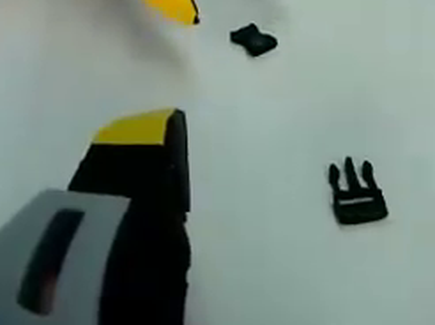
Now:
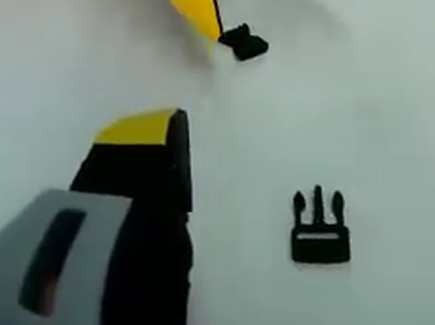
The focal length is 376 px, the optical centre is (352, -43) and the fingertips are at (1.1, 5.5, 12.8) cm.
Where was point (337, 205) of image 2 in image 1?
[366, 173]
